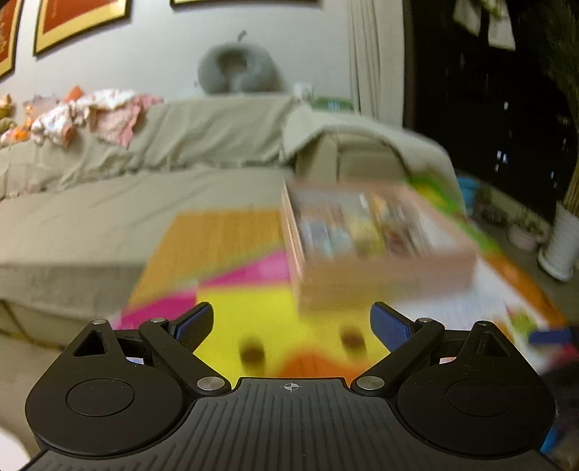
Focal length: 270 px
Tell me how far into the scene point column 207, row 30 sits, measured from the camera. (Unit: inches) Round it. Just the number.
36
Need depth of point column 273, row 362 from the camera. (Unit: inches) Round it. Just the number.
8
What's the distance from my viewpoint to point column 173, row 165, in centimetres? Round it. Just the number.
96
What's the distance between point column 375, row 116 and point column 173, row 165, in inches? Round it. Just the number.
30
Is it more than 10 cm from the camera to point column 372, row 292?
Yes
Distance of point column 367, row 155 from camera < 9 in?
No
